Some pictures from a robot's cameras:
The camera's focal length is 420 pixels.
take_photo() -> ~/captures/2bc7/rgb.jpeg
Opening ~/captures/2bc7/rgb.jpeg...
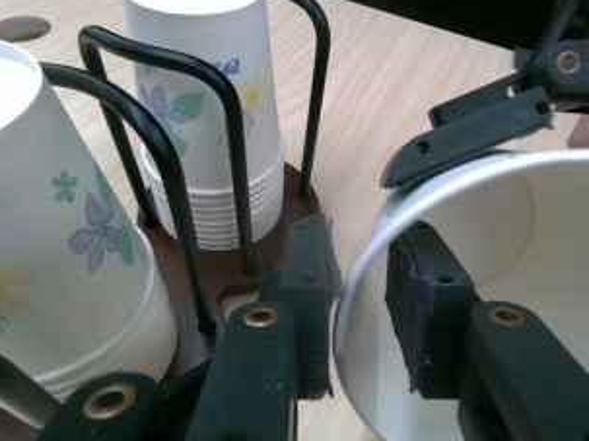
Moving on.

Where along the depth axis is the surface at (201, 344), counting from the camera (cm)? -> 20.1 cm
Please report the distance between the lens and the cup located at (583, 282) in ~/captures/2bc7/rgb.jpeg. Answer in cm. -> 11.5 cm
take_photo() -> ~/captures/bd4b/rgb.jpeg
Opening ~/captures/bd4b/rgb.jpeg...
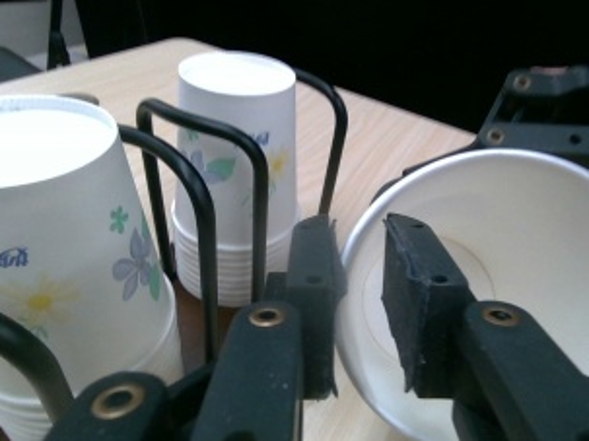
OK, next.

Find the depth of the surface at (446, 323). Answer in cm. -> 7.3 cm
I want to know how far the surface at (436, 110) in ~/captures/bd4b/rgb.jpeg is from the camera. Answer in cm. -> 82.1 cm
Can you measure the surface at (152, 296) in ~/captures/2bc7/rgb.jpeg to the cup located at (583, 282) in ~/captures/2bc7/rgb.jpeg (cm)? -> 14.4 cm
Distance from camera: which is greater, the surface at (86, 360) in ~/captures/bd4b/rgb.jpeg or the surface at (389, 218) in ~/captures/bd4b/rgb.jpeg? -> the surface at (86, 360) in ~/captures/bd4b/rgb.jpeg
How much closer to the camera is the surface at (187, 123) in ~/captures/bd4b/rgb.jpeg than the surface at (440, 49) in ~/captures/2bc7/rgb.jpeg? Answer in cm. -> 25.5 cm
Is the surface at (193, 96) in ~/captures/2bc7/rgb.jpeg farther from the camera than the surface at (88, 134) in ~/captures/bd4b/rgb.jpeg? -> yes
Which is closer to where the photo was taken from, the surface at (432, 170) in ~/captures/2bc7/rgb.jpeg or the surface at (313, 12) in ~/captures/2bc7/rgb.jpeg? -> the surface at (432, 170) in ~/captures/2bc7/rgb.jpeg
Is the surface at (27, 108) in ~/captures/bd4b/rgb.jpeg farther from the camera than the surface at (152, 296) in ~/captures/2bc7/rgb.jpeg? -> no
